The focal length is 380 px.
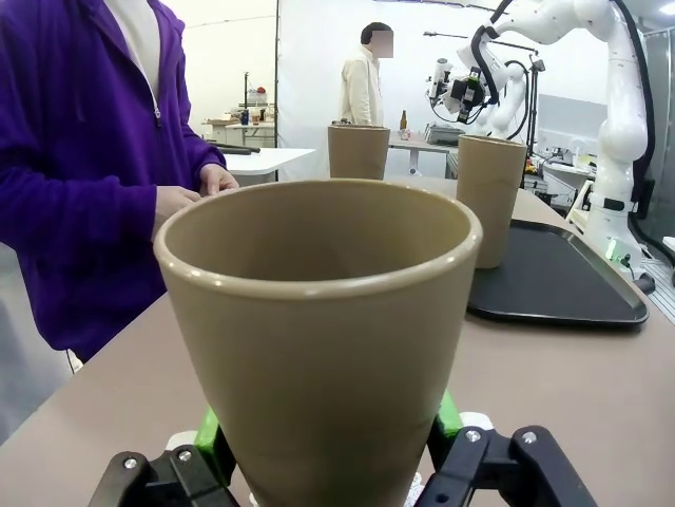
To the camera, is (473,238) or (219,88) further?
(219,88)

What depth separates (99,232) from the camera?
1.401 ft

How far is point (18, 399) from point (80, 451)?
1.657 metres

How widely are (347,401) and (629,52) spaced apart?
0.999m

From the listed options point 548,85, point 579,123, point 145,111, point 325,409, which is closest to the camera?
point 325,409

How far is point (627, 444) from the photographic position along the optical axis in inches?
7.54

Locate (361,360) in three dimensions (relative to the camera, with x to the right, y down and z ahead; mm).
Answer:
(5, 17, 66)

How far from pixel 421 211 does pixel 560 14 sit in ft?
3.275

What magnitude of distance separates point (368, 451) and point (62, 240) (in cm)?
48.3

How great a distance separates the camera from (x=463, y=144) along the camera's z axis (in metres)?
0.411

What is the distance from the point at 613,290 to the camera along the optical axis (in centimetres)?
40.3

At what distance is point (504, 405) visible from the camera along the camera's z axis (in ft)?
0.806

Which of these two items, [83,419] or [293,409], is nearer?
[293,409]

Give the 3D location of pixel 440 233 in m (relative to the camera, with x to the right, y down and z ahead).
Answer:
(0.030, -0.008, 0.102)

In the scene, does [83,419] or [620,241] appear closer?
[83,419]

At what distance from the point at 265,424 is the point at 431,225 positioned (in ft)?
0.223

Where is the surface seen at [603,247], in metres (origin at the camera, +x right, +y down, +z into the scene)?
(0.676, -0.034, 0.782)

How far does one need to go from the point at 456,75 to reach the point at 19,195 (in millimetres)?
970

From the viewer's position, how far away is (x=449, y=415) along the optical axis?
10.4cm

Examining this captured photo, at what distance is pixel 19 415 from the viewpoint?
111.8cm

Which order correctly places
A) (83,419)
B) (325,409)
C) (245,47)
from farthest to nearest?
(245,47)
(83,419)
(325,409)

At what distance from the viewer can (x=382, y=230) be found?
120mm

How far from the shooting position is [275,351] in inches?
2.51
